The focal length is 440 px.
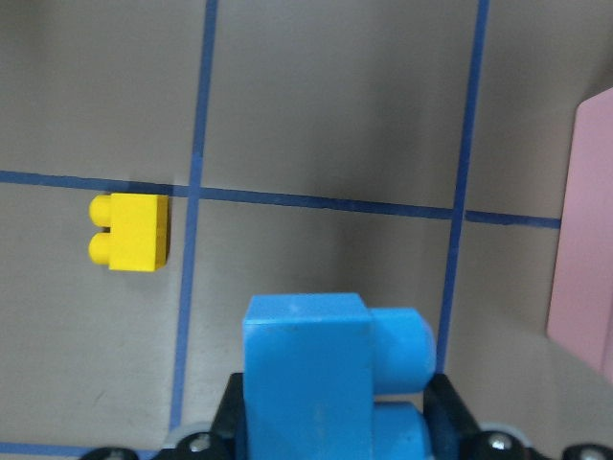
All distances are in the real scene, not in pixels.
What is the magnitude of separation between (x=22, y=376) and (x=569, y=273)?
19.55 inches

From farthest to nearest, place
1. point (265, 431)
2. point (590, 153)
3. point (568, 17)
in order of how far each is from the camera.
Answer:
point (568, 17) → point (590, 153) → point (265, 431)

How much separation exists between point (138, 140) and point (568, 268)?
0.400 metres

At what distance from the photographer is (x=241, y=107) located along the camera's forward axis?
0.393 m

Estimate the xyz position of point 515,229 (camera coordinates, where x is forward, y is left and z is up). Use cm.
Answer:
(41.4, -19.3, 0.2)

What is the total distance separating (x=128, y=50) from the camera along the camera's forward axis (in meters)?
0.383

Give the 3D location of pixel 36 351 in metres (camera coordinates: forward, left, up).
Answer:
(0.392, 0.241, -0.106)

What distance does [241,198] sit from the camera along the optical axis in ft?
1.301

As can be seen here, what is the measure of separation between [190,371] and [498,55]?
40.2cm

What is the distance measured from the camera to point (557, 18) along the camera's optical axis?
407 millimetres

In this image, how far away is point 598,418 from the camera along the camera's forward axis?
0.432 metres

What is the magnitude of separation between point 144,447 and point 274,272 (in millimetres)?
198

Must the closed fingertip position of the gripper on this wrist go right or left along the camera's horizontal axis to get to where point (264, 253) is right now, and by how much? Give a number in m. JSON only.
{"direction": "left", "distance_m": 0.052}

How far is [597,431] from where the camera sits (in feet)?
1.420

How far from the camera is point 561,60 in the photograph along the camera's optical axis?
40.9 cm

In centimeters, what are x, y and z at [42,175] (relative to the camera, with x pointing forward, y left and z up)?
(38.5, 23.1, 4.9)

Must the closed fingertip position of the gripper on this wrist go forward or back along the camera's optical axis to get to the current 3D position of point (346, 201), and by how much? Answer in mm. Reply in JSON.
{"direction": "forward", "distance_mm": 243}

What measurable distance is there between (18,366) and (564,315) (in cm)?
49.0

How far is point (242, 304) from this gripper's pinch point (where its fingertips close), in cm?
25.3

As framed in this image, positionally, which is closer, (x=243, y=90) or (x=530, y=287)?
(x=243, y=90)

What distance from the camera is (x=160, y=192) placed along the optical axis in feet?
1.288

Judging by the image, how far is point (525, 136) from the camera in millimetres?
410

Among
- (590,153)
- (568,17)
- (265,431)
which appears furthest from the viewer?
(568,17)

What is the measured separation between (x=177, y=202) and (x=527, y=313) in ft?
1.114

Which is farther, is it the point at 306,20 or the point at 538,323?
the point at 538,323

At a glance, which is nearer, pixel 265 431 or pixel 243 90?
pixel 265 431

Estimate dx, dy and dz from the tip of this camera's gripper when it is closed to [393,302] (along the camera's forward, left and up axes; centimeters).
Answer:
(25.1, -6.5, -0.8)
